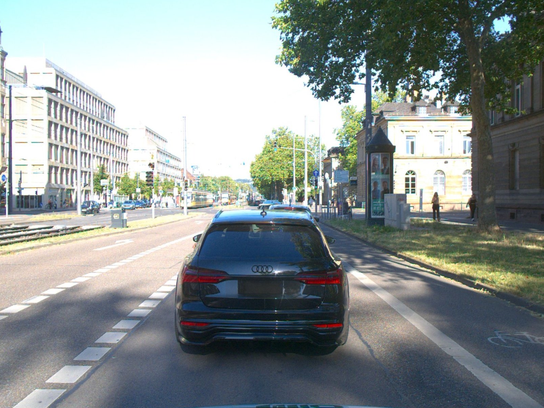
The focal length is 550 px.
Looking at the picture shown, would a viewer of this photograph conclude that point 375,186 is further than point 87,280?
Yes

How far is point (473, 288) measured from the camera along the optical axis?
10.3 m

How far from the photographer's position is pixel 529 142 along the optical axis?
28.8 m

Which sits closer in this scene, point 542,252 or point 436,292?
point 436,292

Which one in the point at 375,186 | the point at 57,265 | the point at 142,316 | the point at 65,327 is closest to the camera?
the point at 65,327

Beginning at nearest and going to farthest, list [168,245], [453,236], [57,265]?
[57,265]
[168,245]
[453,236]

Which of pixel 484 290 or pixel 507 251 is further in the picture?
pixel 507 251

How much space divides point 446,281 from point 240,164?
51.2m

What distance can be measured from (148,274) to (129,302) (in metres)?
2.98

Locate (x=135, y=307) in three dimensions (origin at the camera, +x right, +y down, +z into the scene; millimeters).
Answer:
(-2010, 1449, 8078)

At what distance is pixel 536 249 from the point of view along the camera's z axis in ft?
48.6

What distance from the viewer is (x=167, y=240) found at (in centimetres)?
2090

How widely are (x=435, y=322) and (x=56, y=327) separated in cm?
478

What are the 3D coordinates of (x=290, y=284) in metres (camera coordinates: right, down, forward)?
(0.17, 0.73, 5.21)

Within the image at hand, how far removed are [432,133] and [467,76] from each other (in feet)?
144

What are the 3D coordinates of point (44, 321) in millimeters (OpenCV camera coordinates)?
(-2880, 1418, 6938)

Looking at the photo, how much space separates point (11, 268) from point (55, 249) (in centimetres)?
482

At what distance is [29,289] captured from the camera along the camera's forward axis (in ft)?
30.1

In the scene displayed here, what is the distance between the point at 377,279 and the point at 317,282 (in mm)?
6357

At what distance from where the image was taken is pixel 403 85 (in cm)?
2642

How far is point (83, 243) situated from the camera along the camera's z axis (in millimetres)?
18869

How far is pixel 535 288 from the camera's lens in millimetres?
8964

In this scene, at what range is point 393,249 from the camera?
17.5 m
